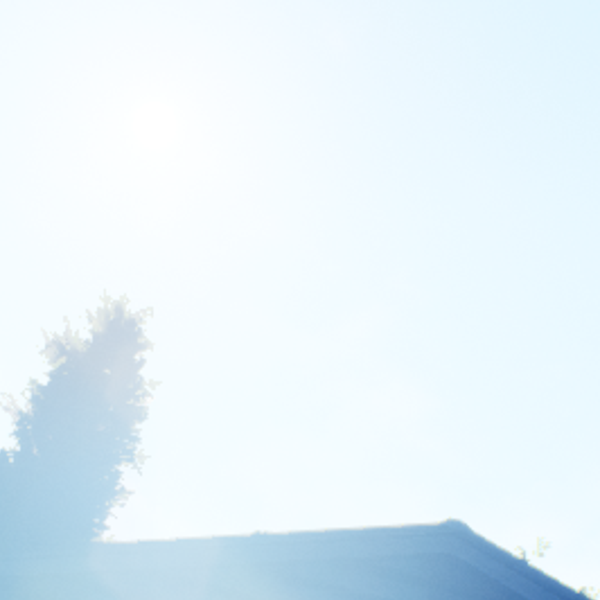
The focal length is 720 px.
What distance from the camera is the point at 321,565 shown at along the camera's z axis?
5.94 m

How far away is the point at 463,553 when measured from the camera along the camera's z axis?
552 centimetres

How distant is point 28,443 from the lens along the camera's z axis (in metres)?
31.2

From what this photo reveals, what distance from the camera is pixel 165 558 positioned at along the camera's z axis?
5419 mm

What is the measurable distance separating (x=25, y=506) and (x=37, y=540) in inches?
110

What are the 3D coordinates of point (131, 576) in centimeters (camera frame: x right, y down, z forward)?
(-144, 240, 582)

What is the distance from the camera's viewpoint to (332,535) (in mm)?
5492

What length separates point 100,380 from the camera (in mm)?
36743

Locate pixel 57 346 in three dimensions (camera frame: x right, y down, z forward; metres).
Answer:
(-12.79, 2.45, 36.80)

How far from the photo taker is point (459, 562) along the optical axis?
5558mm

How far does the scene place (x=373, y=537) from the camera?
552cm

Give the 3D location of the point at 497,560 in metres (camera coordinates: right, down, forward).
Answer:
(1.44, 1.97, 5.46)

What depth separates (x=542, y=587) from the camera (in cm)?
536
